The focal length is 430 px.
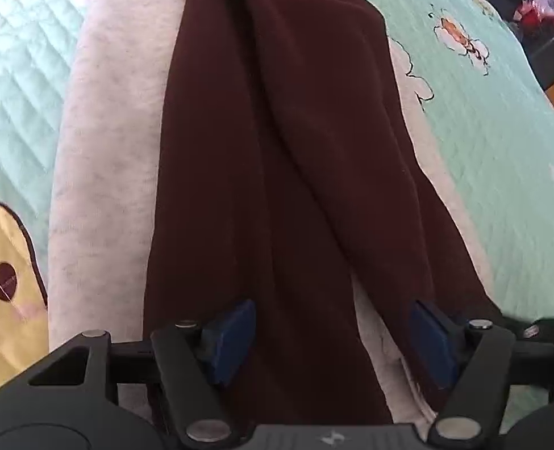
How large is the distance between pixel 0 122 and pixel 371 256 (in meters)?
0.173

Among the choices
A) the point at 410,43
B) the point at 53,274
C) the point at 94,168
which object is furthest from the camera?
the point at 410,43

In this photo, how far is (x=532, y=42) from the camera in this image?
4.162ft

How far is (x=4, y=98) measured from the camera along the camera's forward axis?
152 millimetres

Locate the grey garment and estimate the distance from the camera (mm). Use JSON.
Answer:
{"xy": [112, 93], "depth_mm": 174}

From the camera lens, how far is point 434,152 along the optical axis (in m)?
0.306

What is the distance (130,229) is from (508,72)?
671 millimetres

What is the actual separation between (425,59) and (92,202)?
395 mm

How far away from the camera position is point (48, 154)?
15.1 cm

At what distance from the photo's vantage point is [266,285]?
148 millimetres

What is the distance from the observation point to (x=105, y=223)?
146 mm

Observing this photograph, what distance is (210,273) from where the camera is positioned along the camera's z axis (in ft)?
0.468

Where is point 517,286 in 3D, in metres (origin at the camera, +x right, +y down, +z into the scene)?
(0.180, 0.049, 0.280)

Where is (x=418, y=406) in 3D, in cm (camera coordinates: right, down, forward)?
(6.3, 8.5, 17.6)

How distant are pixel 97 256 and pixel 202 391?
0.274 feet

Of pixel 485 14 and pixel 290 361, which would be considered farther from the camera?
pixel 485 14

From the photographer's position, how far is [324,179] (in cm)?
18.8

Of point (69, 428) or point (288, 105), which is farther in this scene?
point (288, 105)
